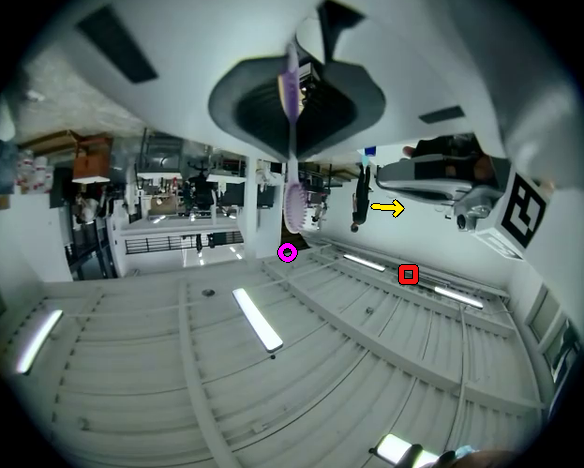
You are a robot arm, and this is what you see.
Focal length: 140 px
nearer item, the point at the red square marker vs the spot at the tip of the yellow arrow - The point at the red square marker.
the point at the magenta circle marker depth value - 4.39 m.
